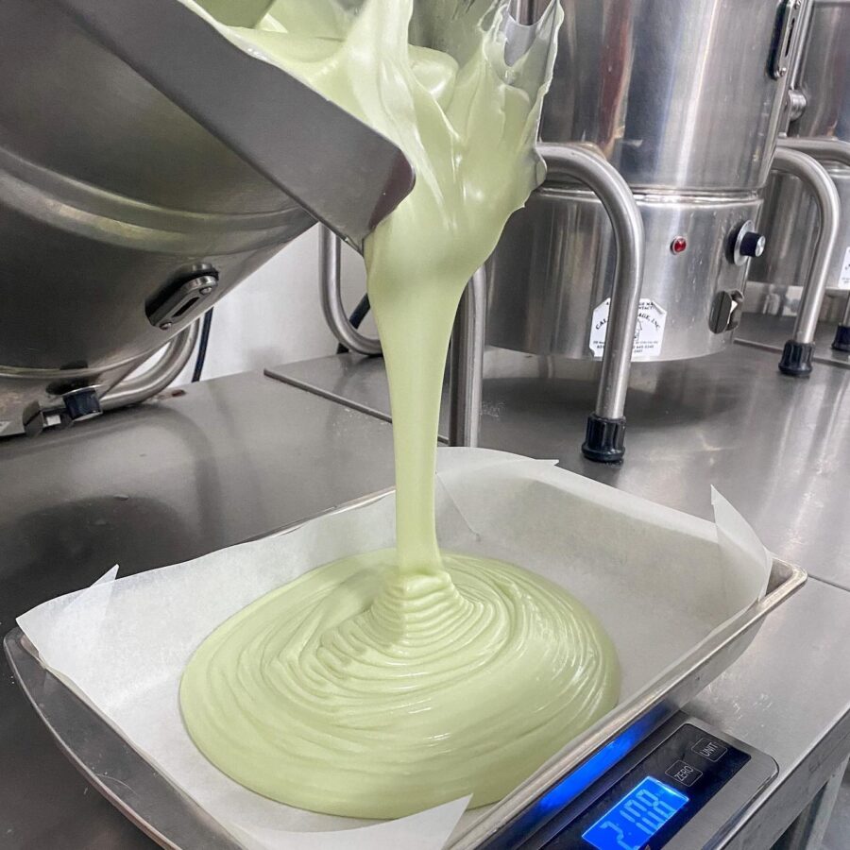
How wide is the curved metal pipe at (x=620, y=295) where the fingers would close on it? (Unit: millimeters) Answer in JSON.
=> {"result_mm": 20}
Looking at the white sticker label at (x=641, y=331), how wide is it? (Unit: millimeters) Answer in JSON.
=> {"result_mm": 62}
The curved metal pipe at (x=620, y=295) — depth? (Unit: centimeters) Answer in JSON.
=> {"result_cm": 97.9}
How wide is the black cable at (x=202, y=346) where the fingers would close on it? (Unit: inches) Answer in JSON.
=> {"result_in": 0.3}
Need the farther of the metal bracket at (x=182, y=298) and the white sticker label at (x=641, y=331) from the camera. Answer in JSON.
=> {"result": "white sticker label"}
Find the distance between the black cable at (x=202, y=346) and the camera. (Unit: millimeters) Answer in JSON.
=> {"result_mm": 1239}
